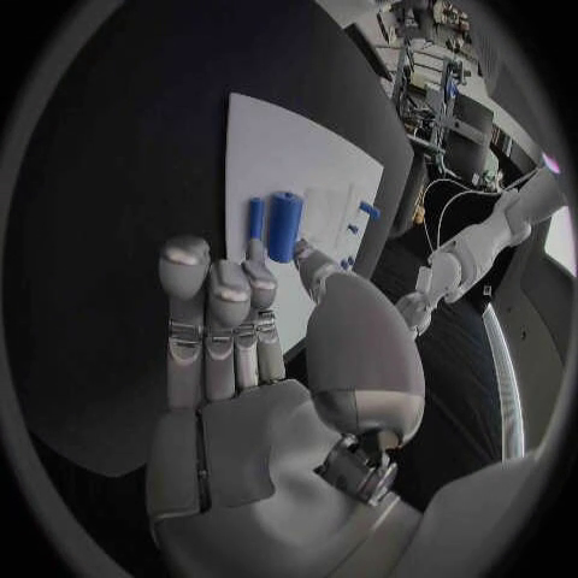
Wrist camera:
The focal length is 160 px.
In three-dimensional space, how far apart are point (294, 124) and point (331, 172) (mm)? Number only.
89
Estimate the distance between the camera and point (225, 360). Measure in mm. Number only.
85
What is the distance between the camera and point (338, 188) (mm)? Number only.
232
What distance is point (353, 217) from the camera at (mm)? Number only.
301
